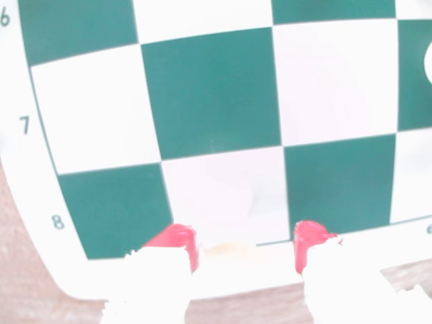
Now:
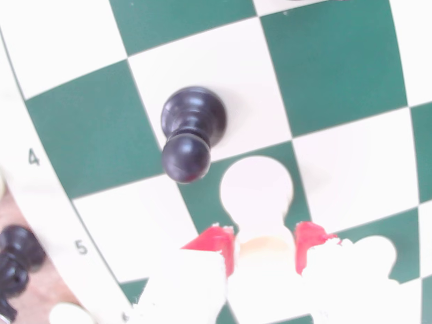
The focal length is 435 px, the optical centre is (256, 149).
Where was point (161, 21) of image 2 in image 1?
out of view
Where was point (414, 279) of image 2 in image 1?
[386, 16]
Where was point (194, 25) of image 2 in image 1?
out of view
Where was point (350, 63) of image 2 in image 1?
out of view
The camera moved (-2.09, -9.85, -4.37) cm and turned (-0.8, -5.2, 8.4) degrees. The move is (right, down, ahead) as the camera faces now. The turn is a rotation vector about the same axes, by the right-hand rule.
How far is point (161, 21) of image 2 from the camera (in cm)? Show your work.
Match in image 1: out of view, so can't triangulate
Depth by eye ≈ 10.7 cm
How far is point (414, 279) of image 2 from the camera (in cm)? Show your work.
Match in image 1: (386, 16)
Lens distortion: too large to triangulate
Depth by eye ≈ 15.5 cm
